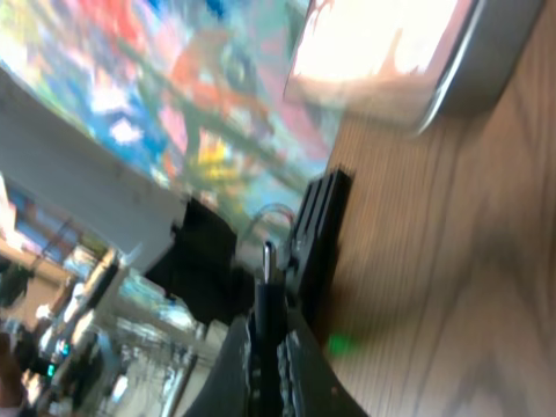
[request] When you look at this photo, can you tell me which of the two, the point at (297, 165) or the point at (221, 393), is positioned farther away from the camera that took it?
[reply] The point at (297, 165).
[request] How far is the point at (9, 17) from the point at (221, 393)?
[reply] Around 133.2 cm.
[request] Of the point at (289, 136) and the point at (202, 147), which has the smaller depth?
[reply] The point at (289, 136).
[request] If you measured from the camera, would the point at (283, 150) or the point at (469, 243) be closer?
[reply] The point at (469, 243).
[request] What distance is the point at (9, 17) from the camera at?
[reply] Around 100.7 cm.
